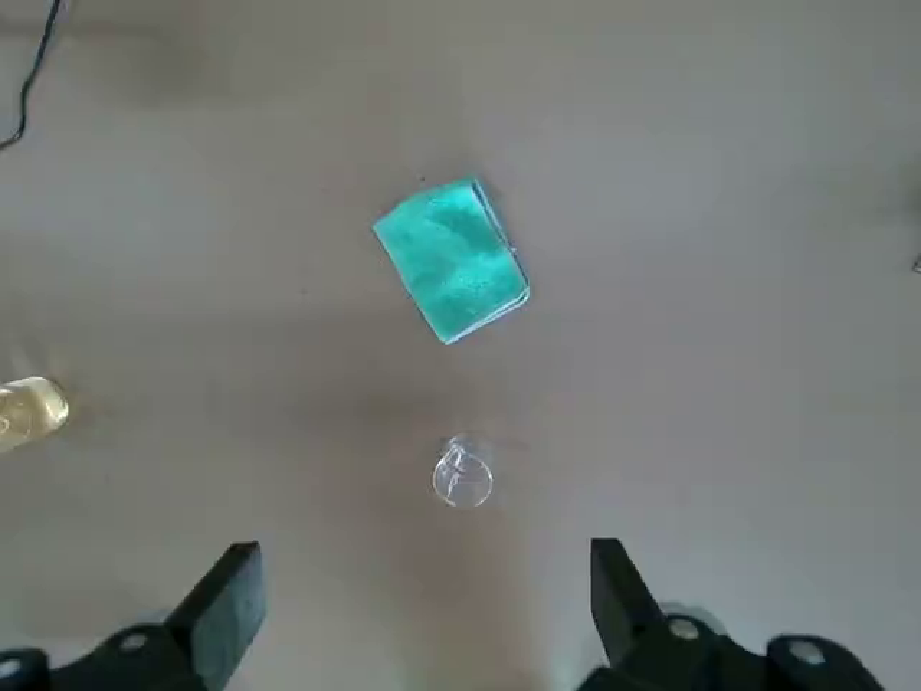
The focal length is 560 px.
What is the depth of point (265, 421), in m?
0.64
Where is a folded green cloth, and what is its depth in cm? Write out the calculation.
Pixel: (449, 261)
Endpoints: (418, 192), (490, 321)
Span in pixels = √((490 - 418)² + (321 - 192)²) = 148 px
Physical span ≈ 14.9 cm
Depth = focal length · physical span / span in pixels = 560 · 14.9 / 148 = 56.4 cm
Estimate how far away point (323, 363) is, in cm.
62.2
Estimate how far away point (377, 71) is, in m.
0.56
